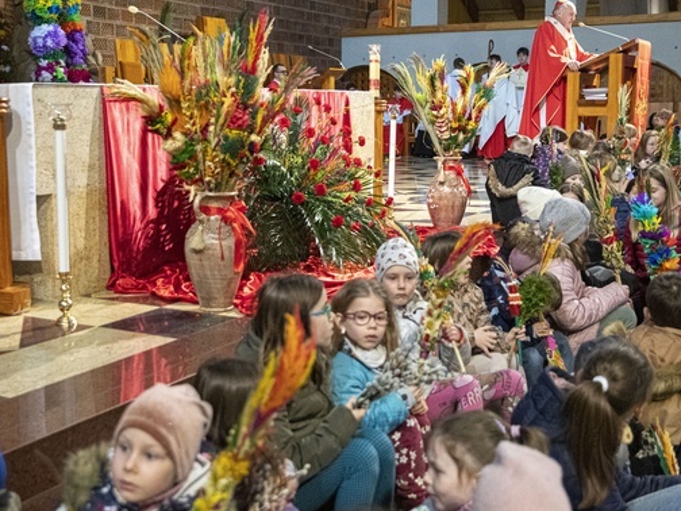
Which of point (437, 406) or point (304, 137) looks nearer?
point (437, 406)

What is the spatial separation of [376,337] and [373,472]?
38 centimetres

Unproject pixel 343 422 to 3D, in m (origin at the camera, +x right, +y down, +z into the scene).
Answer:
(0.01, 0.40, 2.15)

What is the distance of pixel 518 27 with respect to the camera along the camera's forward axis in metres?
12.1

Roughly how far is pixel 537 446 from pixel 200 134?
2172 millimetres

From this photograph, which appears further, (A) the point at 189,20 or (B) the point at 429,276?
(A) the point at 189,20

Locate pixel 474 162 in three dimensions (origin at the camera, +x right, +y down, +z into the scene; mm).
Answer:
(1901, -1314, 12556)

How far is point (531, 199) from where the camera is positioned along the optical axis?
4522 mm

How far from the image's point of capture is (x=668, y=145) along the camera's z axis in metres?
6.23

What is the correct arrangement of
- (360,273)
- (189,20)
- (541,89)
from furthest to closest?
(189,20) → (541,89) → (360,273)

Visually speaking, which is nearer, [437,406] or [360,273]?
[437,406]

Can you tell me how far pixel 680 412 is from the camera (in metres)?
2.80

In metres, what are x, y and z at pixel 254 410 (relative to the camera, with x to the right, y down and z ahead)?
(-0.12, 0.22, 1.23)

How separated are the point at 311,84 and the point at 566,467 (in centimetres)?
760

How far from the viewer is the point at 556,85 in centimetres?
781

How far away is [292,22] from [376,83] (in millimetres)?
7095

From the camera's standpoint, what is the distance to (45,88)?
362cm

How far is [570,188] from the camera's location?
15.0 feet

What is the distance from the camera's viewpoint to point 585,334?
3430 millimetres

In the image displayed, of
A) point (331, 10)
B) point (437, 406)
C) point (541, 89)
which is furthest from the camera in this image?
point (331, 10)

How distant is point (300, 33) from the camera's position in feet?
41.2

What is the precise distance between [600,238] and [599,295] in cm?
78

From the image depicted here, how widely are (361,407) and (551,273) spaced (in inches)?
53.5
